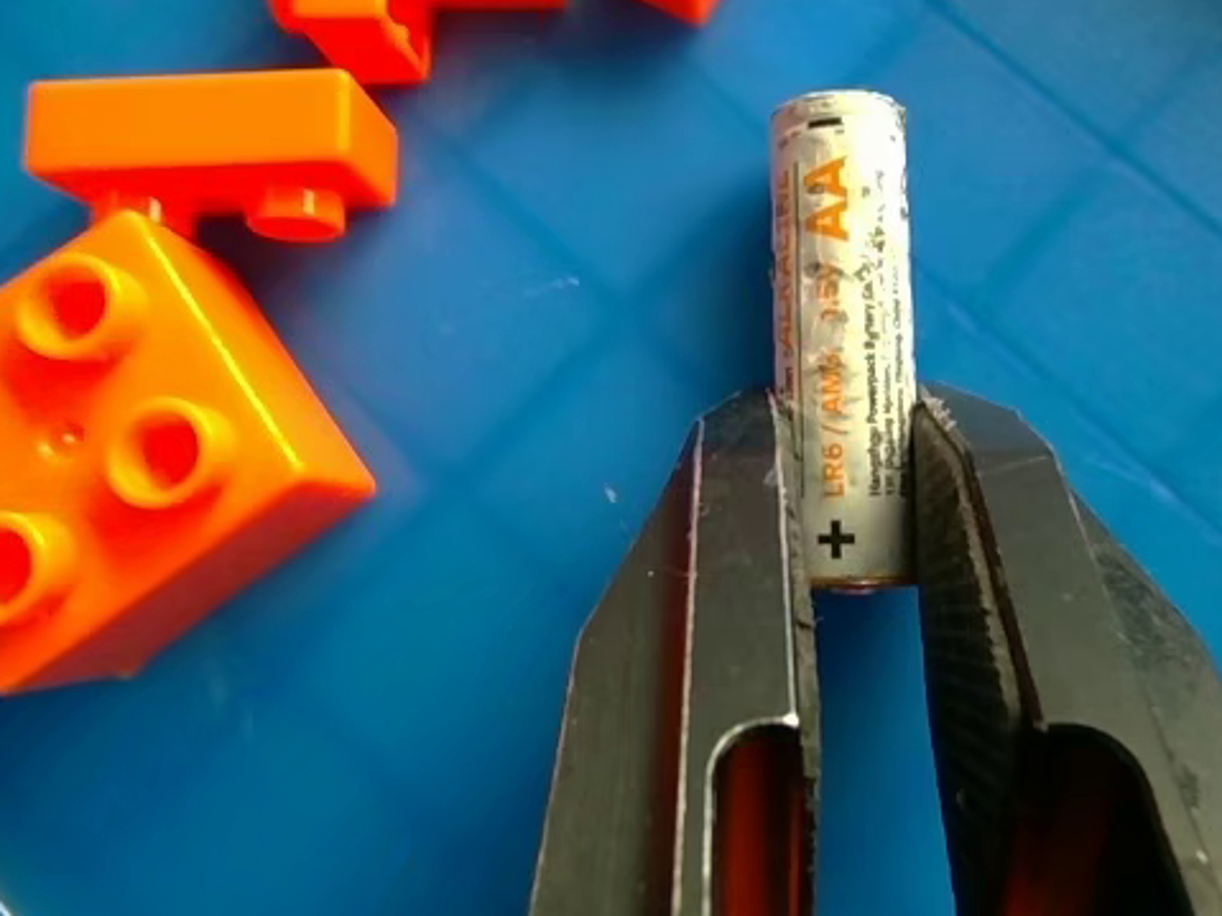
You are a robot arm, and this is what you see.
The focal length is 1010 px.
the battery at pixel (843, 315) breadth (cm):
1.2
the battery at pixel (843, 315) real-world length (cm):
4.6
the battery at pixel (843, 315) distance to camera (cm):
9.3
